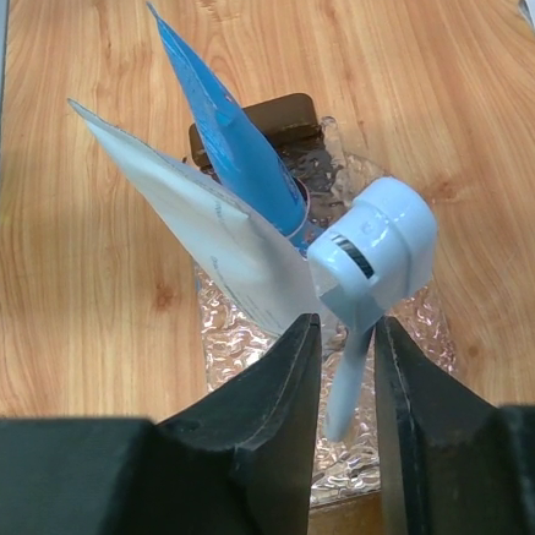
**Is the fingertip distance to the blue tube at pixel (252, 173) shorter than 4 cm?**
No

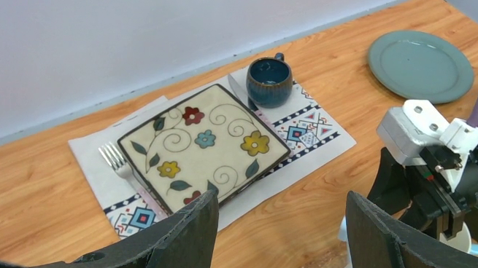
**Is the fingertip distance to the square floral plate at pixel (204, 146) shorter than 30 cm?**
No

